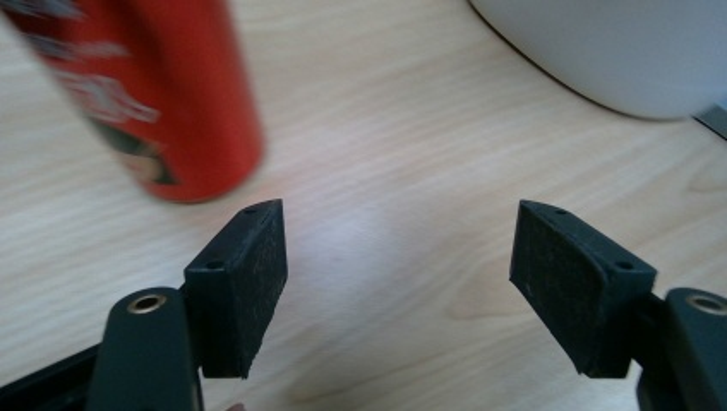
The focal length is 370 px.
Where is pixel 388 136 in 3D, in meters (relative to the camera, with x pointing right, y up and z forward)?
(0.012, 0.032, 0.173)

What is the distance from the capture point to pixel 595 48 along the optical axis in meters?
0.173

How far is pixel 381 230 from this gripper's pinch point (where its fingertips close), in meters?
0.034

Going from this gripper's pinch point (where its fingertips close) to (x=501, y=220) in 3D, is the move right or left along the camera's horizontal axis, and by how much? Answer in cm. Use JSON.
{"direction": "right", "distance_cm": 4.6}

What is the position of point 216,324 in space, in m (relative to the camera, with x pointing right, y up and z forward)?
(-0.026, -0.021, 0.066)

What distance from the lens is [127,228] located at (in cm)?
14.1

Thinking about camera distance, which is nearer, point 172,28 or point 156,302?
point 156,302

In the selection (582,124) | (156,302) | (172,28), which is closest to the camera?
(156,302)

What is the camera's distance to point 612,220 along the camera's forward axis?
15.3 centimetres

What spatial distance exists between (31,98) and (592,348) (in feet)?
0.774

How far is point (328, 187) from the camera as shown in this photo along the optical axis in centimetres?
15.6

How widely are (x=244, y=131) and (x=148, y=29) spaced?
1.96 inches

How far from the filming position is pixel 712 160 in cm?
17.4

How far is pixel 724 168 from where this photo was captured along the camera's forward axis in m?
0.171

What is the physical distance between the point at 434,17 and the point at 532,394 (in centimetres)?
20.7

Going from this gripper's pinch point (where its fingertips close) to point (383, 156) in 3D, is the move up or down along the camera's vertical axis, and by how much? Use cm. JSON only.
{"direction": "up", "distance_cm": 2.8}

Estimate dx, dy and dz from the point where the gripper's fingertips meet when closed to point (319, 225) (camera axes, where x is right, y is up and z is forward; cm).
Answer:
(-2.7, -0.1, 3.3)

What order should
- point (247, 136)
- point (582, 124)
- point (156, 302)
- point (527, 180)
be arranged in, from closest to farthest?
point (156, 302) < point (247, 136) < point (527, 180) < point (582, 124)

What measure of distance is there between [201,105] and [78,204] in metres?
0.075

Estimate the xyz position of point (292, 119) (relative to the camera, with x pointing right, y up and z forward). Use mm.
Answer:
(-33, 41, 175)

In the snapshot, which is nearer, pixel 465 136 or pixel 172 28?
pixel 172 28

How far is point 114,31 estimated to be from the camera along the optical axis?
8.9 cm

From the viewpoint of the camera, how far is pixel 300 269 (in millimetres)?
136

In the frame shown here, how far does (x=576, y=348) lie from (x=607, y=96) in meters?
0.163

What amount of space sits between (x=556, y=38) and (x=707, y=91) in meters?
0.069

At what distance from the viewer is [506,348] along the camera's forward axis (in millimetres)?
124

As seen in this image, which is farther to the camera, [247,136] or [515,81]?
[515,81]
